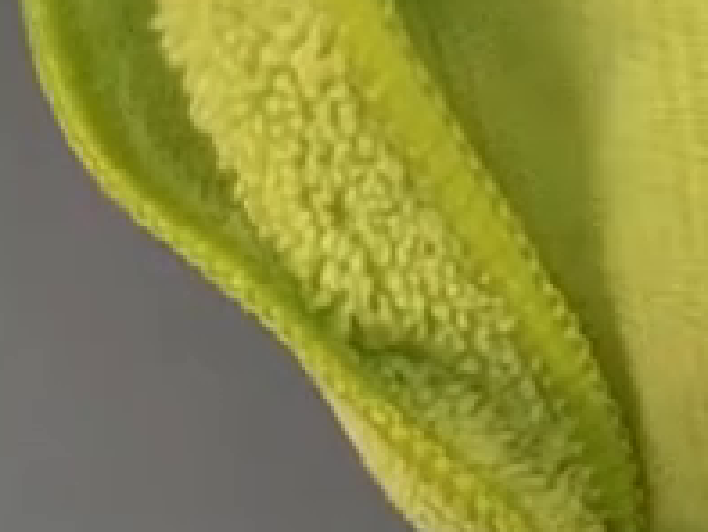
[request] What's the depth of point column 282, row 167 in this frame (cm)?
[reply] 11.7 cm.
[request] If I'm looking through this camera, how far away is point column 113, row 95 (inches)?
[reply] 5.2 in.
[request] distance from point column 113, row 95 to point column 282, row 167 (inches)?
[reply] 1.0 in.
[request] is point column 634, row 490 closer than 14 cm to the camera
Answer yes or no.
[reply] Yes.
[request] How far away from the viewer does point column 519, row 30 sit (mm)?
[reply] 118 mm.
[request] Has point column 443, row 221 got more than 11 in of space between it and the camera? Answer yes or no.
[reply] No.
